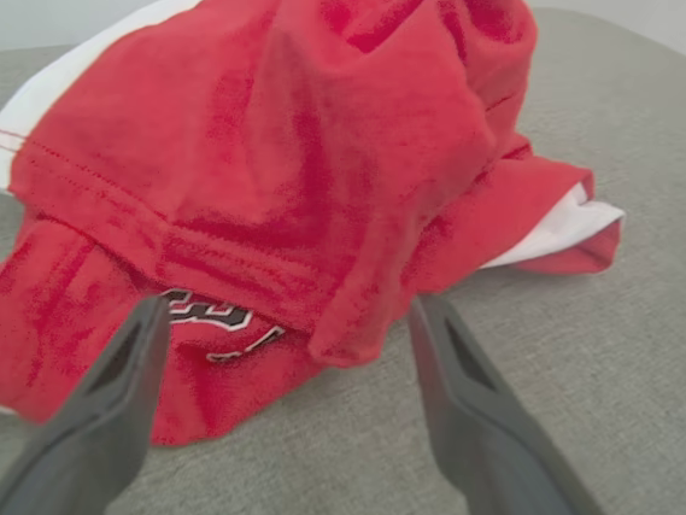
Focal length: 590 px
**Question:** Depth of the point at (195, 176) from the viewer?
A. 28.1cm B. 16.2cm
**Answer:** B

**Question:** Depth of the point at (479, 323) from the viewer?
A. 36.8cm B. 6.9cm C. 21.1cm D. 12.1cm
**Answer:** C

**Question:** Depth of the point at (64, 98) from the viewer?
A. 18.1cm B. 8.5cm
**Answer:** A

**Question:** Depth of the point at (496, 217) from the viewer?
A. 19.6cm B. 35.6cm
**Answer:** A

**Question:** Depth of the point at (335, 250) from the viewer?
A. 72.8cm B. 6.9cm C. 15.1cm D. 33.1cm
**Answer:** C

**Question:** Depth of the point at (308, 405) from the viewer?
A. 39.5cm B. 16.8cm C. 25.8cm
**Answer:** B

